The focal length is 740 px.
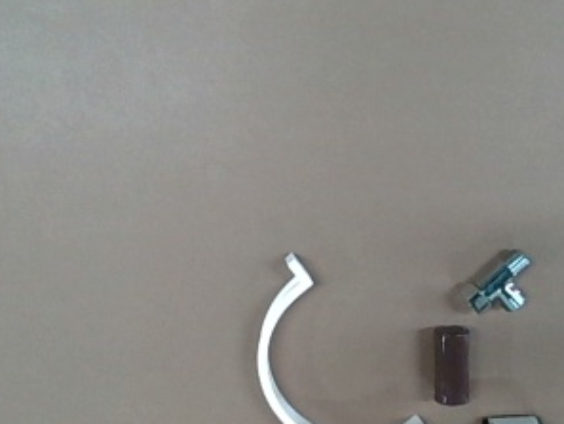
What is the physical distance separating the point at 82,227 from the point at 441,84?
0.308 metres

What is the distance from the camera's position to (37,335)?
61.6cm

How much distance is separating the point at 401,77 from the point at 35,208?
31.1 cm

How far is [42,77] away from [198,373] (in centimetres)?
26.7

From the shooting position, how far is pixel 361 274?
60.2cm

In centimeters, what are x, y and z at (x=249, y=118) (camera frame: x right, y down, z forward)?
(-2.5, -7.2, 59.2)

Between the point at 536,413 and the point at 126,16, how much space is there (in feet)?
1.530

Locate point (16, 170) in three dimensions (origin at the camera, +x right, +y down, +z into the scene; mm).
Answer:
(-212, -32, 602)

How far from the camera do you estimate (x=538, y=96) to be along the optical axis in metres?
0.583

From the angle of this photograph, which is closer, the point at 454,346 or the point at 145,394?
the point at 454,346

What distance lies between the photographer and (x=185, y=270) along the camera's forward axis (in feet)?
1.989

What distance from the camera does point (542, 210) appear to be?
59.2 centimetres

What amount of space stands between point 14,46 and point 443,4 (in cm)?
33.3

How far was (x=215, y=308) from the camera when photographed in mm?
608

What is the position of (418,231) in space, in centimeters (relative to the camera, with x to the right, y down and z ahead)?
(11.1, 1.6, 59.7)

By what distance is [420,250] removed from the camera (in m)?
0.598

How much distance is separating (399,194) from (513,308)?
0.131 meters

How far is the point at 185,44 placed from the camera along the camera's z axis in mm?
588

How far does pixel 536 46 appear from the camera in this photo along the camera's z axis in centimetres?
58.0
